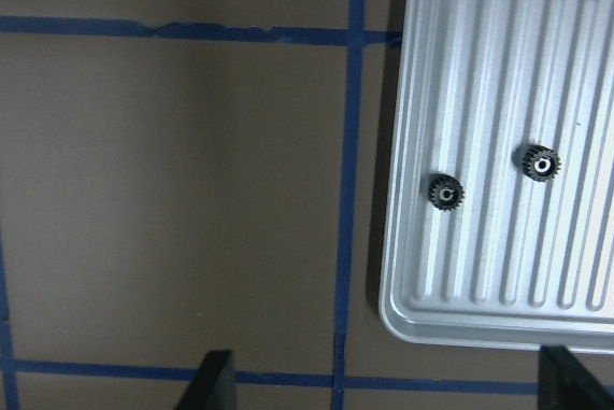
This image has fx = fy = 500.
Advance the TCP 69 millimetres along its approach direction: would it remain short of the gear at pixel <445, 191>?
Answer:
Yes.
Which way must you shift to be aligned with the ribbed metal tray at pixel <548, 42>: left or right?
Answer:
right
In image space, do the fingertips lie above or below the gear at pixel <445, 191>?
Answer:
Below.
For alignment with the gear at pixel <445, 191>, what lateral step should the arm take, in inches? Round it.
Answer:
2 right
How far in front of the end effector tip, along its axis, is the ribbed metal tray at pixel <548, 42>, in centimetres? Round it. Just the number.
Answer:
16
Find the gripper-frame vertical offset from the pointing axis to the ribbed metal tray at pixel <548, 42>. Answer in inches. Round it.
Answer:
5 up
